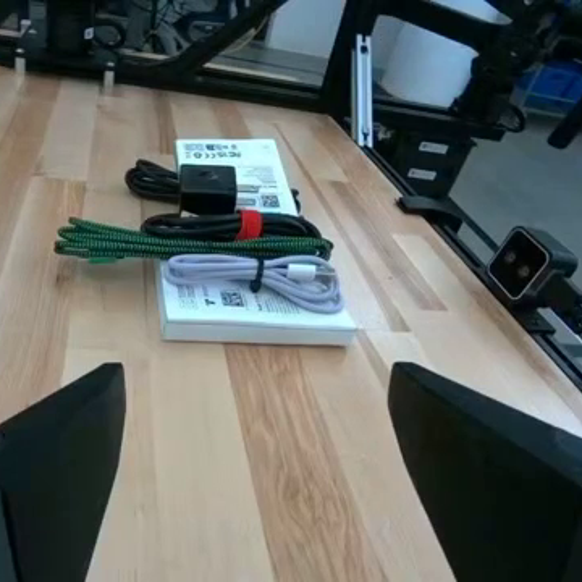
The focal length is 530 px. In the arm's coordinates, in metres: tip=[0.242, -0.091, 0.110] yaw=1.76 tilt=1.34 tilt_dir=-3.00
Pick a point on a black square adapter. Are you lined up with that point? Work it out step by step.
Black square adapter: at (206, 180)
Going straight down, the gripper lands: below the image
Offset right in the image ≈ -0.005 m
Offset up in the image ≈ 0.289 m
Image right, in the arm's axes = (cos(yaw), sin(yaw)) = (cos(1.76), sin(1.76)) = (-0.188, 0.982)
Image up, in the arm's axes = (-sin(yaw), cos(yaw)) = (-0.982, -0.188)
Move = offset right × image right + offset up × image up = -0.005 × (-0.188, 0.982) + 0.289 × (-0.982, -0.188) = (-0.283, -0.059) m
Goal = tip + move = (0.242, -0.091) + (-0.283, -0.059) = (-0.041, -0.150) m
Length of the move = √((-0.283)² + (-0.059)²) = 0.289 m
Lined up (within 0.02 m)? 0.289 ≥ 0.02, so no
